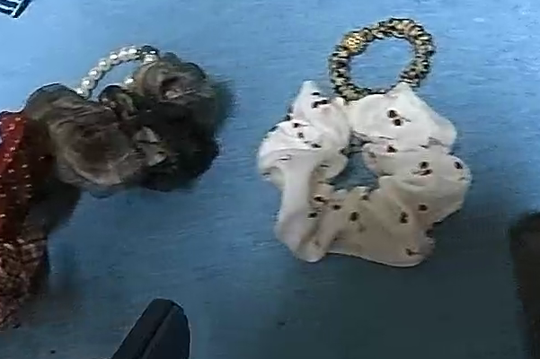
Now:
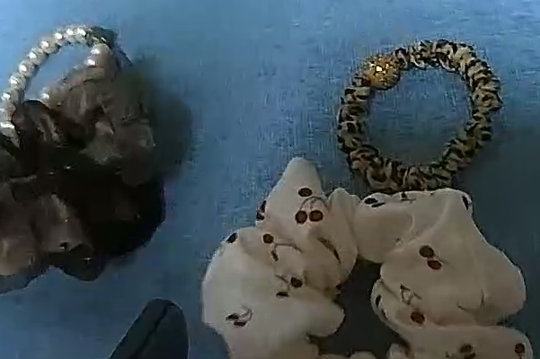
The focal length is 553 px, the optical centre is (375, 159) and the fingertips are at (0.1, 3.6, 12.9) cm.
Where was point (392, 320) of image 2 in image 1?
[377, 154]
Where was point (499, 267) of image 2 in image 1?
[438, 119]
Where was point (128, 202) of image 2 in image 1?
[193, 142]
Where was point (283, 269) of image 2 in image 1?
[307, 138]
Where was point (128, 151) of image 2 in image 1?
[197, 97]
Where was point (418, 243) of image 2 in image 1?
[387, 112]
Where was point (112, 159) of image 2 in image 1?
[188, 102]
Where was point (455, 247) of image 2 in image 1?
[411, 113]
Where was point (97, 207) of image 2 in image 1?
[174, 142]
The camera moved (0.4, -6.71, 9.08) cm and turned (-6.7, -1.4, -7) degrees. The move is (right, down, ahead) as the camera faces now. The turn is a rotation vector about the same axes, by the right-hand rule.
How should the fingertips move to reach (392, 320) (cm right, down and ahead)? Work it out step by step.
Match in image 1: (377, 154)
Lens distortion: small
Without the rotation = (377, 154) rotated by (6.7, 1.4, 7) degrees = (395, 90)
Shift in y = 90 − 320 = -230 px
Pixels from centre = 90 − 159 = -69 px
Depth = (focal length × move down − pixels from centre × move ahead) ÷ shift = (553 × (-6.71) − (-69) × 9.08) ÷ (-230) = (-3710.63 − (-626.52)) ÷ (-230) = -3084.11 ÷ (-230) = 13.4 cm
Right of the camera = (x − centre x) × depth ÷ focal length = (392 − 375) × 13.4 ÷ 553 = 0.4 cm
Down from the camera = (y − centre y) × depth ÷ focal length = (320 − 159) × 13.4 ÷ 553 = 3.9 cm
From the fingertips = (right, down, depth) − fingertips = (0.4, 3.9, 13.4) − (0.1, 3.6, 12.9) = (0.3, 0.3, 0.5) cm
Would closing now pinch that exact spot? yes
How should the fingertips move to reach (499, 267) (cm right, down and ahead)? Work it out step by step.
Match in image 1: (438, 119)
Lens distortion: small
Without the rotation = (438, 119) rotated by (6.7, 1.4, 7) degrees = (461, 62)
Shift in y = 62 − 267 = -205 px
Pixels from centre = 62 − 159 = -97 px
Depth = (focal length × move down − pixels from centre × move ahead) ÷ shift = (553 × (-6.71) − (-97) × 9.08) ÷ (-205) = (-3710.63 − (-880.76)) ÷ (-205) = -2829.87 ÷ (-205) = 13.8 cm
Right of the camera = (x − centre x) × depth ÷ focal length = (499 − 375) × 13.8 ÷ 553 = 3.1 cm
Down from the camera = (y − centre y) × depth ÷ focal length = (267 − 159) × 13.8 ÷ 553 = 2.7 cm
From the fingertips = (right, down, depth) − fingertips = (3.1, 2.7, 13.8) − (0.1, 3.6, 12.9) = (3.0, -0.9, 0.9) cm
Would closing now pinch that exact spot? maybe
